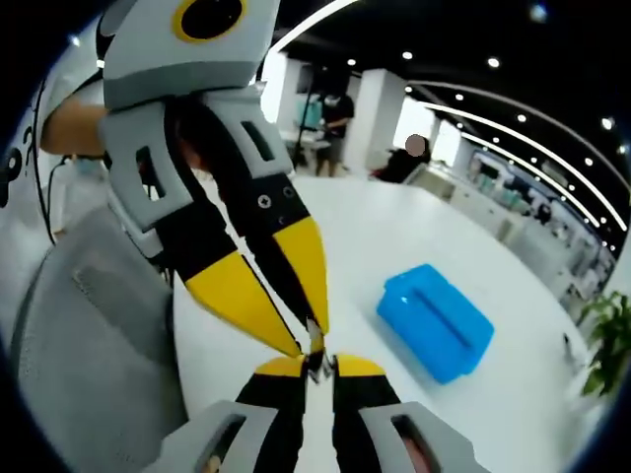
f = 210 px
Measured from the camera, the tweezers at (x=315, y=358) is 8.9 cm away.
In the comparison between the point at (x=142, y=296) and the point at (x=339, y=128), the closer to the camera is the point at (x=142, y=296).
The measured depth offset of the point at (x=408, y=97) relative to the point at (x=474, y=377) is 331.8 cm.
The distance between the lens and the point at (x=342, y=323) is 26.2 cm.
